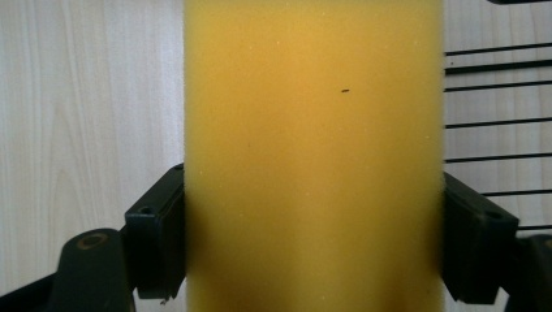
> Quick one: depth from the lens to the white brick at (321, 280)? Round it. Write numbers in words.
Not found.
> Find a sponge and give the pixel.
(313, 150)
